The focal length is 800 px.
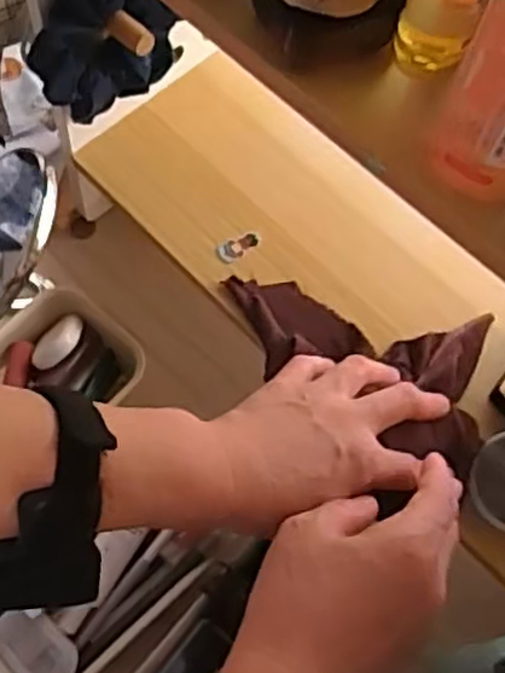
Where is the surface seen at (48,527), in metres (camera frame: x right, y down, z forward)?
(-0.090, 0.084, 0.346)

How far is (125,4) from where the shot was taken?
1.507 ft

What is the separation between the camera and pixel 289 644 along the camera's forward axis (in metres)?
0.32

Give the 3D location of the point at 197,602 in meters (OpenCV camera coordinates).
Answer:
(-0.035, 0.161, 0.490)

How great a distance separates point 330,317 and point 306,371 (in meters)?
0.08

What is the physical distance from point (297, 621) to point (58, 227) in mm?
414

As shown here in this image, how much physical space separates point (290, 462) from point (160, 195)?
0.789 ft

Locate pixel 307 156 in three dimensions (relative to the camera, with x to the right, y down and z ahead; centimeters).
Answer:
(3.8, -13.1, 59.1)

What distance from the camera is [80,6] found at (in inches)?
17.17

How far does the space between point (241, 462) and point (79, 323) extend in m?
0.25

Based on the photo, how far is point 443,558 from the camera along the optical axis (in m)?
0.37

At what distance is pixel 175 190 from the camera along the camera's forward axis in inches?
21.86

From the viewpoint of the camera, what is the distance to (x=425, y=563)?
14.02 inches

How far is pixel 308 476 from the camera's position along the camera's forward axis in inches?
15.50

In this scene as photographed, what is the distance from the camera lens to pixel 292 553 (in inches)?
13.84

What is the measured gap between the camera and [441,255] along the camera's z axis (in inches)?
21.77

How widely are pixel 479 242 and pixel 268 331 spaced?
0.23 meters

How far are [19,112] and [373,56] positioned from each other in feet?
1.31
